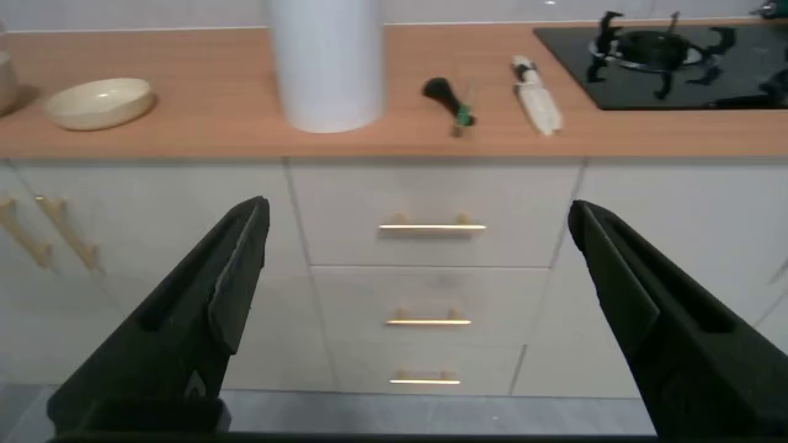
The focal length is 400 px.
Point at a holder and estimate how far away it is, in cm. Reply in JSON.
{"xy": [325, 62], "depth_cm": 47.3}
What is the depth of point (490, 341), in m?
0.850
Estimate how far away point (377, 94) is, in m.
0.542
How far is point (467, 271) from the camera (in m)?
0.695
